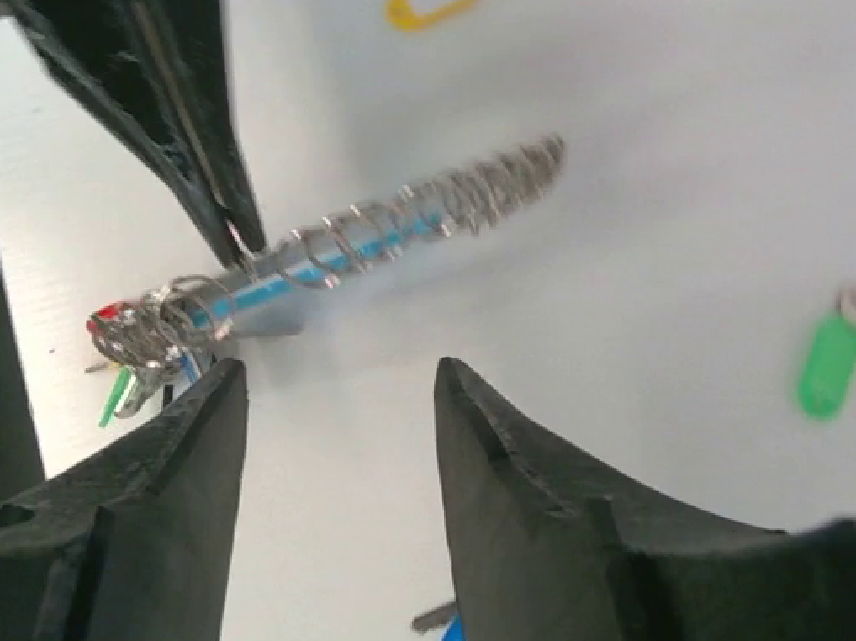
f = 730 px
[request] Should the jaws be shifted right to match up with the green key seen at 833,355? Return a boolean.
[reply] True
[request] how far do I still have to push forward to be even with the green key seen at 833,355
Roughly is fine. Write numbers in words.
[reply] Ten centimetres
